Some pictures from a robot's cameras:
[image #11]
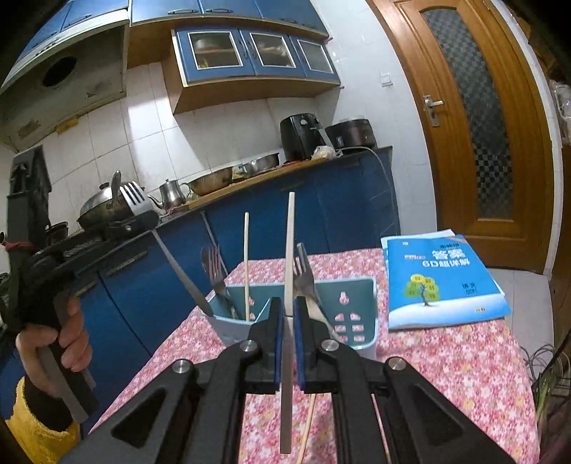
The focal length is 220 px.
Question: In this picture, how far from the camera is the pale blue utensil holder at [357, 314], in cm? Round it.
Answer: 23 cm.

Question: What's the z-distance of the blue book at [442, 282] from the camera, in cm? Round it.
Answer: 29 cm.

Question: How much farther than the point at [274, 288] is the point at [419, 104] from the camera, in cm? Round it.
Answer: 62 cm.

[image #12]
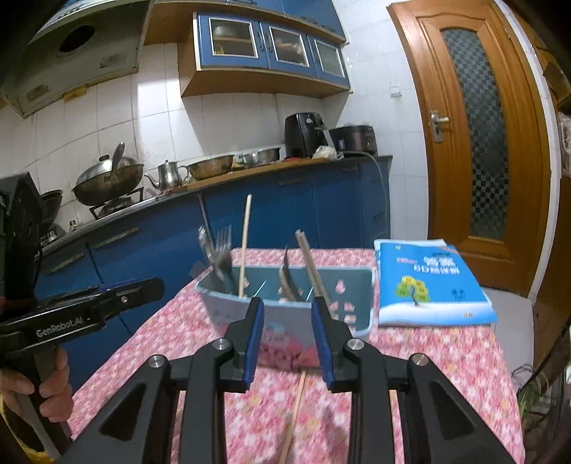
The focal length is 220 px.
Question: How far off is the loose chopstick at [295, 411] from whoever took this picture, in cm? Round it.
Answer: 17 cm.

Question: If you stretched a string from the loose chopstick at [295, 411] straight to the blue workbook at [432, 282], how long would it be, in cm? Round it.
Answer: 30 cm.

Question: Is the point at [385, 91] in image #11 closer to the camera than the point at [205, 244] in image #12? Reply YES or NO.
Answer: NO.

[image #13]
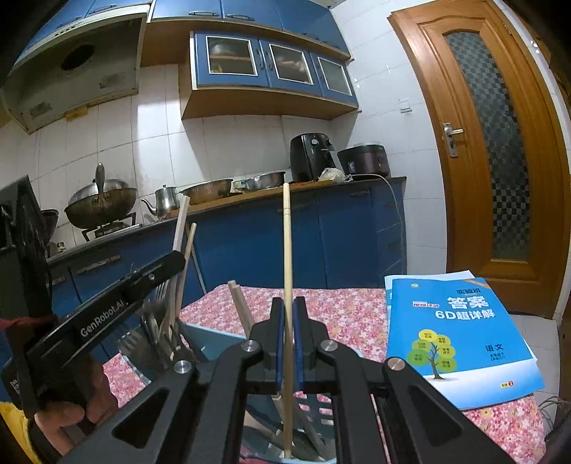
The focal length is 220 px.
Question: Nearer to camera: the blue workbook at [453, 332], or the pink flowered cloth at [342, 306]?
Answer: The blue workbook.

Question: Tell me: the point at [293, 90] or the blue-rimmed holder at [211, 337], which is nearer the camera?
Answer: The blue-rimmed holder at [211, 337].

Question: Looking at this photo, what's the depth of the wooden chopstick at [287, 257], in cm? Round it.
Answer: 14 cm.

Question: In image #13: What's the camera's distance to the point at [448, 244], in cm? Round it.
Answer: 104 cm.

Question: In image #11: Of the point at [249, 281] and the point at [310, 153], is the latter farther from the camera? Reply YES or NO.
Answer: YES.

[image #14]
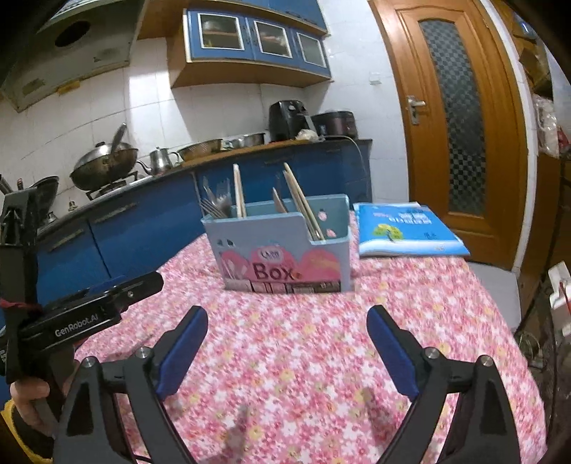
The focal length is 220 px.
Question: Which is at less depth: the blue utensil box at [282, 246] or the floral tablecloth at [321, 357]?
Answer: The floral tablecloth.

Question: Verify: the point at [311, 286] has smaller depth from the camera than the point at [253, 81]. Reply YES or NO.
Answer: YES.

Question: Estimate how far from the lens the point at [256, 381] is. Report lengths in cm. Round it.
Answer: 17 cm.

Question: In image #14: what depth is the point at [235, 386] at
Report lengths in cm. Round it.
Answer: 17 cm.

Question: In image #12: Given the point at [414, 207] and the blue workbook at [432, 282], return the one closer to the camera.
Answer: The blue workbook at [432, 282].

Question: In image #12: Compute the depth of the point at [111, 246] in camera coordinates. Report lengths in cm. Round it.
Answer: 47 cm.

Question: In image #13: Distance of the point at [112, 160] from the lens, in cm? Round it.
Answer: 75 cm.

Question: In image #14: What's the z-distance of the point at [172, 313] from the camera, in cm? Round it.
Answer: 28 cm.

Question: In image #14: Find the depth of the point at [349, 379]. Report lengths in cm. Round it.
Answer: 15 cm.

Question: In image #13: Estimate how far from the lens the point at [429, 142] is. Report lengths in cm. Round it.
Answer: 97 cm.

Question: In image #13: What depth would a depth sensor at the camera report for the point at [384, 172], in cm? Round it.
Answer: 116 cm.

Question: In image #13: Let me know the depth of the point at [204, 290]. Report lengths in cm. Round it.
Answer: 61 cm.

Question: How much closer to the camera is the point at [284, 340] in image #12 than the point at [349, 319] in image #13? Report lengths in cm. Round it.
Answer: 10 cm.

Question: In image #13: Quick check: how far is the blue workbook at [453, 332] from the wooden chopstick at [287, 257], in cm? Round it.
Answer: 24 cm.

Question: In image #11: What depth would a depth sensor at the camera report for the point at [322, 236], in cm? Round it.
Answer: 96 cm.

